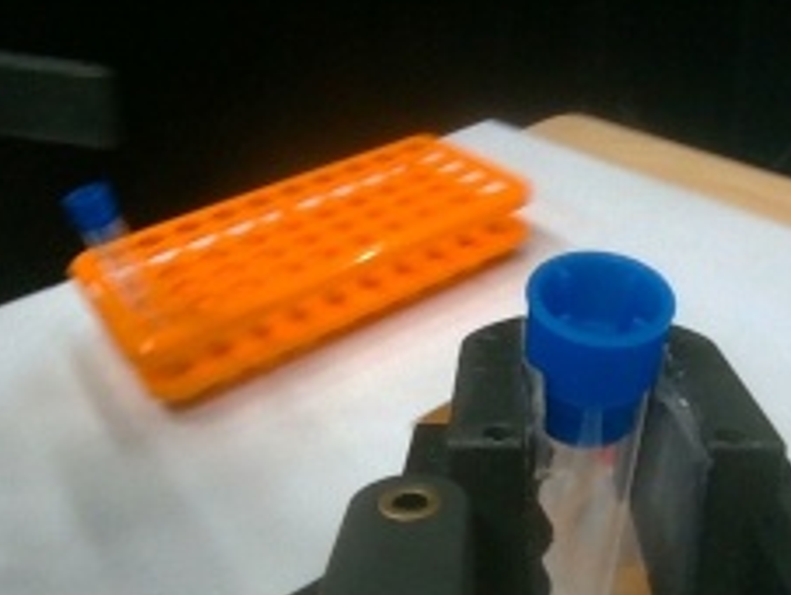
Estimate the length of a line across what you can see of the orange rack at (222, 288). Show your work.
Real size ≈ 23.7 cm
Opposite edges: (113, 335), (518, 179)
Apparent size = √((518 − 113)² + (335 − 179)²) = 434 px
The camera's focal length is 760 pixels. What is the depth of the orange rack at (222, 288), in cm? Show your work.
Depth = focal length × real size / apparent size = 760 × 23.7 / 434 = 41.5 cm
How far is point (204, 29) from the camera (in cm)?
99.4
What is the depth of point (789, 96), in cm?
151.4
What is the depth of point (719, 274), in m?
0.444
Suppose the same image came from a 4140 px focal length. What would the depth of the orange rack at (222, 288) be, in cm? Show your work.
Depth = focal length × real size / apparent size = 4140 × 23.7 / 434 = 226.1 cm
